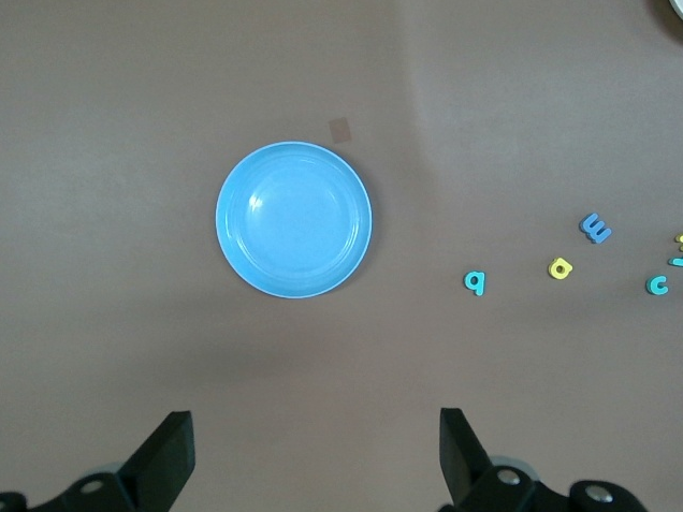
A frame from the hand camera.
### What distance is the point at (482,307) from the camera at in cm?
Around 55.5 centimeters

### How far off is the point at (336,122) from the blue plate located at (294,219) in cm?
Around 13.5 centimeters

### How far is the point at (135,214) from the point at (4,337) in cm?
Around 26.6 centimeters

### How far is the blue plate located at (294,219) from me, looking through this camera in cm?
Around 54.5 centimeters

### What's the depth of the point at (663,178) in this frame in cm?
Around 52.5 centimeters

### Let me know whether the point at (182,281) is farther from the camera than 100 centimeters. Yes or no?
No

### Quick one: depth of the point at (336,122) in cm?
Around 53.2 centimeters

